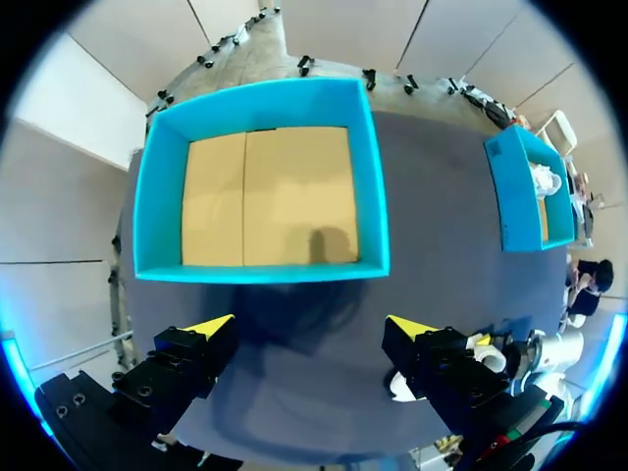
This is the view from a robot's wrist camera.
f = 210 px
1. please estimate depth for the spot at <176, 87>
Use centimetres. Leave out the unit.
124.6
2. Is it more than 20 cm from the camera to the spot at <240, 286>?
Yes
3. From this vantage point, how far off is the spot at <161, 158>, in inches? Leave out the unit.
11.5
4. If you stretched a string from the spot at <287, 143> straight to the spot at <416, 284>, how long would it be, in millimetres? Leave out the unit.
380
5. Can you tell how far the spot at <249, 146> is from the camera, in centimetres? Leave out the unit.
38.1
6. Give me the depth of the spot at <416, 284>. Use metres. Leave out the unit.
0.372
